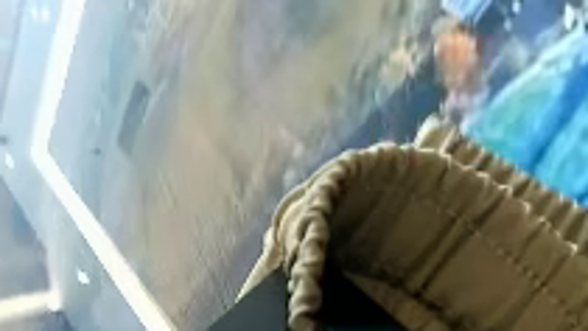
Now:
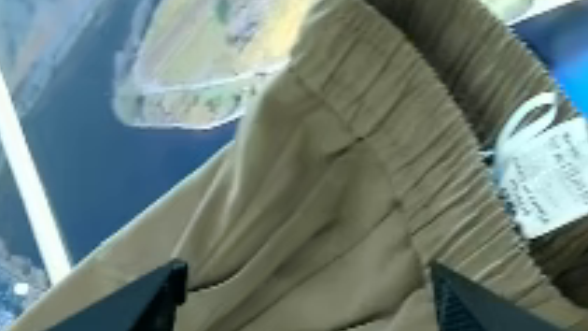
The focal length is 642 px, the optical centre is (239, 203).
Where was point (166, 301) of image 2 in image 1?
on the gripper
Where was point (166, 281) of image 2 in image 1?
on the gripper
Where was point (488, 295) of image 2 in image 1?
on the gripper
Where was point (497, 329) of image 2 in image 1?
on the gripper
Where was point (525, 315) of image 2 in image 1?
on the gripper
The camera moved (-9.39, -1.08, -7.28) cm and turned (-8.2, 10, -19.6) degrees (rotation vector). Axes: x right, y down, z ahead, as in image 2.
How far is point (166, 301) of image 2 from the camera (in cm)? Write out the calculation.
In image 1: it moves with the camera, so can't triangulate
Depth ~ 15.2 cm
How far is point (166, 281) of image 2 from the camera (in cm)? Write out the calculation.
In image 1: it moves with the camera, so can't triangulate
Depth ~ 15.1 cm
